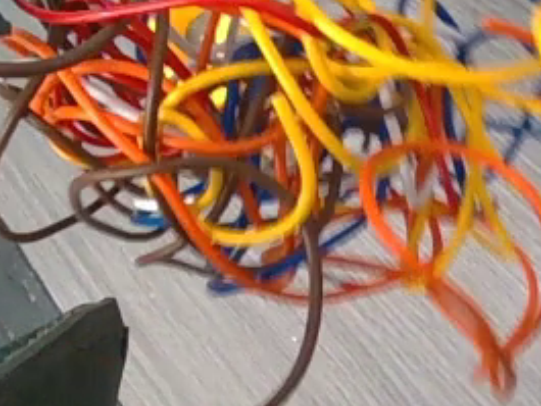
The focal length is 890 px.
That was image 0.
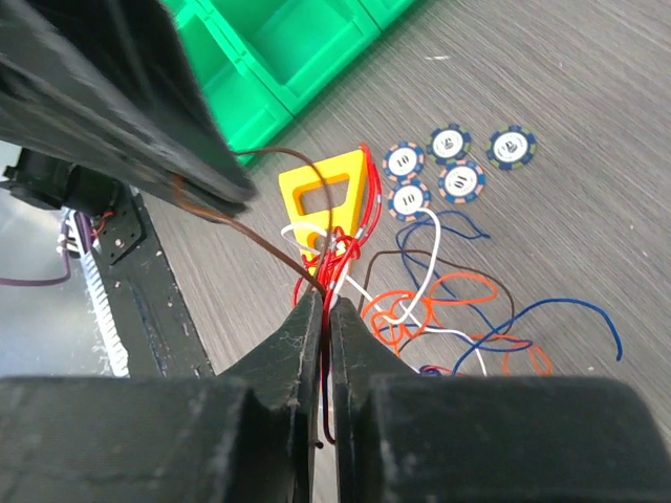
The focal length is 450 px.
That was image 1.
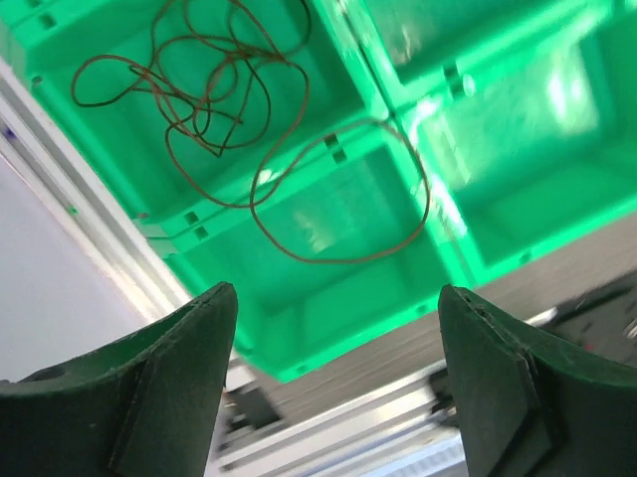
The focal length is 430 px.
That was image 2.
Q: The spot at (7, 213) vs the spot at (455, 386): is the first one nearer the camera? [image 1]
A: No.
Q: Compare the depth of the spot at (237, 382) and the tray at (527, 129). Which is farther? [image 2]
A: The spot at (237, 382).
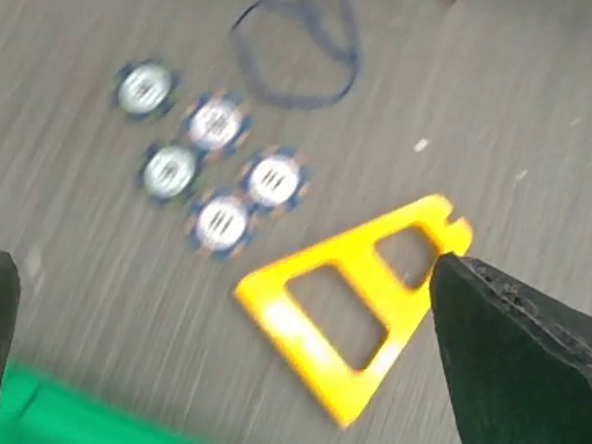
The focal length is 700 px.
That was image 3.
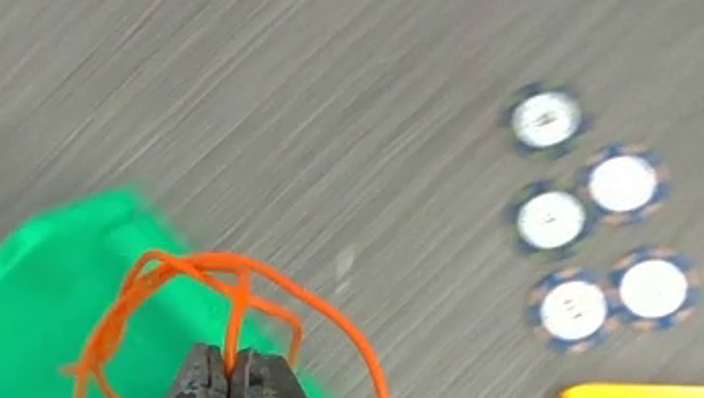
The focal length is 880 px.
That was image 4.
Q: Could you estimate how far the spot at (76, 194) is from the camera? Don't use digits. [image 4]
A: Four hundred forty-one millimetres.
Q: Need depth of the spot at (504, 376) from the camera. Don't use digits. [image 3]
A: One hundred fourteen millimetres.
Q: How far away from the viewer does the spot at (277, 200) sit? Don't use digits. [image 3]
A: Four hundred seventeen millimetres.
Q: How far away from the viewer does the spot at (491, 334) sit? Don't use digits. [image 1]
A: Three hundred fifty-eight millimetres.
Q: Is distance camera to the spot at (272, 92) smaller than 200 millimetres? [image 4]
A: No.
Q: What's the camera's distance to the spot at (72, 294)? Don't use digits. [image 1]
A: Six hundred nine millimetres.
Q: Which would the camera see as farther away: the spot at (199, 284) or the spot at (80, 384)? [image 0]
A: The spot at (199, 284).
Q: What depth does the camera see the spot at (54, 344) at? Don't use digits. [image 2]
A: Three hundred twenty-eight millimetres.
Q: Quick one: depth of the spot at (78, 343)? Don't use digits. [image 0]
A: One hundred thirty-five millimetres.
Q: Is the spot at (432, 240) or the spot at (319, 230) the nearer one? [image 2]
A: The spot at (432, 240).
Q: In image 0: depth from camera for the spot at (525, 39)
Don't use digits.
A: Two hundred ninety millimetres.
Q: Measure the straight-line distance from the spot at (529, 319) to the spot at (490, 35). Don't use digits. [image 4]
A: One hundred forty-seven millimetres.
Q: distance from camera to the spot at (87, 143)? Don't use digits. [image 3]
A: Four hundred eighteen millimetres.
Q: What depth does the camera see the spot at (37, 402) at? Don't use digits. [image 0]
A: One hundred twenty millimetres.
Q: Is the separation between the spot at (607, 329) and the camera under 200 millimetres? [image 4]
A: No.
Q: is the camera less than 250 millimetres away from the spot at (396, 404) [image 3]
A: No.
